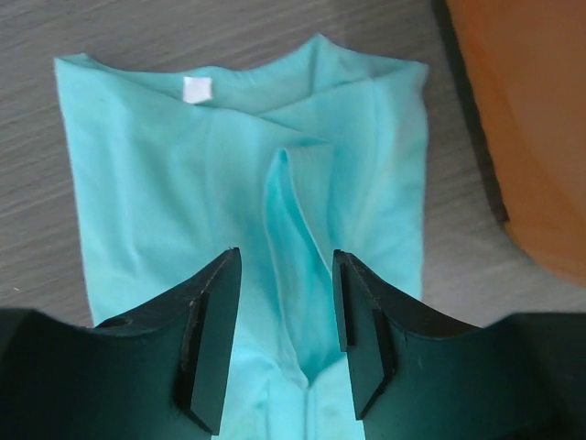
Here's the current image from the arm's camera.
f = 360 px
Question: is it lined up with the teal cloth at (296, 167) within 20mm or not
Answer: no

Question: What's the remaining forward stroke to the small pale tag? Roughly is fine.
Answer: approx. 147mm

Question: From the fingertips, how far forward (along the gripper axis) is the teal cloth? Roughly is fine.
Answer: approx. 97mm

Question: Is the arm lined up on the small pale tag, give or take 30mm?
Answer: no

